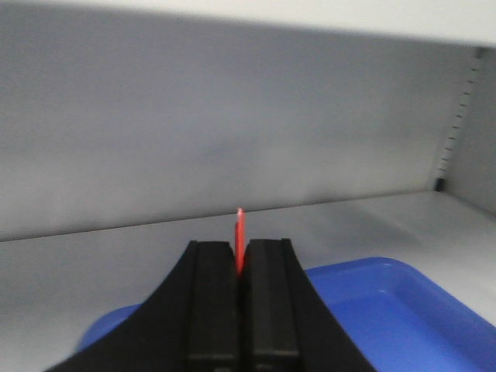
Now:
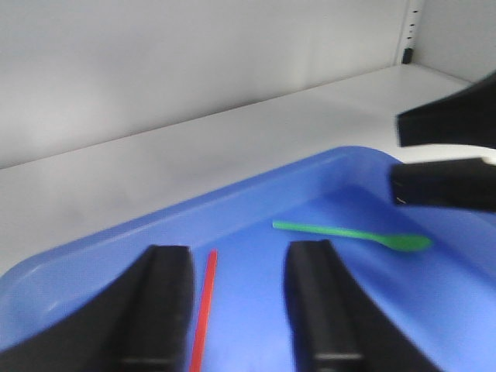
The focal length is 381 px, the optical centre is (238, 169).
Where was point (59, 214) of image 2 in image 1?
[134, 274]
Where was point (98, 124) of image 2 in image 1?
[170, 203]
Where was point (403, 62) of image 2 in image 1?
[436, 189]
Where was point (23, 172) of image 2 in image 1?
[106, 234]
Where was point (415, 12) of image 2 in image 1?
[446, 149]
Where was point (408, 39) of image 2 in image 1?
[441, 170]
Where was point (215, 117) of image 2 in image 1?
[266, 212]
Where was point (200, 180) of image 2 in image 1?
hidden
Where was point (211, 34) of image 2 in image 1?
[274, 146]
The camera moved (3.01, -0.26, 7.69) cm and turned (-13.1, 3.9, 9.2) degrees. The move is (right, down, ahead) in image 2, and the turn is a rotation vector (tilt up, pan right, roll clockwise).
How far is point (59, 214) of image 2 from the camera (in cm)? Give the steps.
Same point in image 1: (134, 274)
Lens distortion: small
With the camera's turn undone = (134, 274) rotated by (13.1, -3.9, -9.2) degrees = (121, 203)
Shift in x = 121 - 59 = 62 px
Pixels from centre = 121 - 238 = -117 px
Depth = (focal length * move right - pixels from centre * move ahead) / shift = (381 * 3.01 - (-117) * 7.69) / 62 = (1146.81 - (-899.73)) / 62 = 2046.54 / 62 = 33.0 cm
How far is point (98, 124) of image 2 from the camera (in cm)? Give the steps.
Same point in image 1: (170, 203)
Lens distortion: small
With the camera's turn undone = (170, 203) rotated by (13.1, -3.9, -9.2) degrees = (142, 128)
Shift in x = 142 - 98 = 44 px
Pixels from centre = 142 - 238 = -96 px
Depth = (focal length * move right - pixels from centre * move ahead) / shift = (381 * 3.01 - (-96) * 7.69) / 44 = (1146.81 - (-738.24)) / 44 = 1885.05 / 44 = 42.8 cm
